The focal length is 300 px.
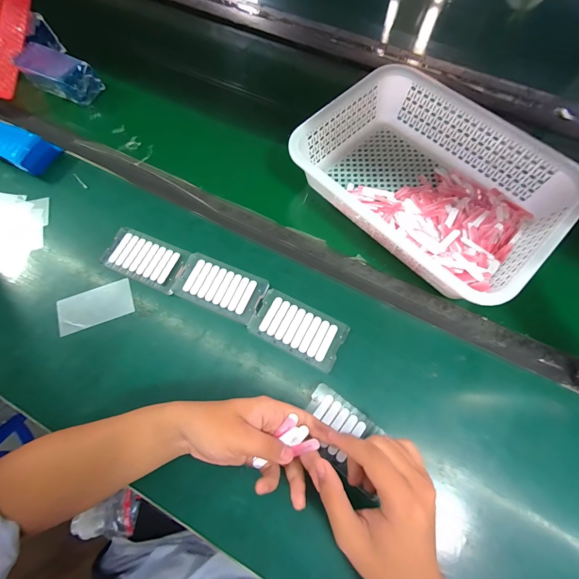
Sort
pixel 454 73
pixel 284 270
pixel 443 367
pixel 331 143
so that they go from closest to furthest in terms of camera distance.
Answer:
pixel 443 367 < pixel 284 270 < pixel 331 143 < pixel 454 73

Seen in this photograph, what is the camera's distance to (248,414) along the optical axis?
0.30m

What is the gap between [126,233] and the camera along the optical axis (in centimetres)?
45.5

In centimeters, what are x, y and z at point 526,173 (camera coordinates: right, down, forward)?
(35.4, -17.4, 44.9)

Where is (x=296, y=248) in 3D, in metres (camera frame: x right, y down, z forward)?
(0.011, -0.063, 0.462)

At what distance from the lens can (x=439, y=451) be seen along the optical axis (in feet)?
1.19

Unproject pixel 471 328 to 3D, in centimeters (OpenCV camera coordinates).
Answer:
(24.8, 5.2, 41.1)

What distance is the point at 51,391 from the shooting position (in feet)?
1.33

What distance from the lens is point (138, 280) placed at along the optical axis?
1.434 ft

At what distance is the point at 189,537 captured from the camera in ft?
1.38

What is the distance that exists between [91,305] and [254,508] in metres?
0.34

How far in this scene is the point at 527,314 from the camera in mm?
444

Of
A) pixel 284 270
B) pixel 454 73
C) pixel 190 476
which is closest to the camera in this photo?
pixel 190 476

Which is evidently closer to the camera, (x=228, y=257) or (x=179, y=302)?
(x=179, y=302)

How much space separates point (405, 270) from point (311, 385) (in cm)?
21.7

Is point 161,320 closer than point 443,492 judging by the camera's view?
No

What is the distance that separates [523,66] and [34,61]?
5.295 feet

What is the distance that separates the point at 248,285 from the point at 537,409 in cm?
39.8

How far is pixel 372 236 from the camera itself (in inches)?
17.78

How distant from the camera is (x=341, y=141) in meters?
0.52

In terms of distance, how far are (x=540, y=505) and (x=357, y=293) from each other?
31.9 centimetres

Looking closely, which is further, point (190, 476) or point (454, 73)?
point (454, 73)

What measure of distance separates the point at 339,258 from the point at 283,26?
573 mm
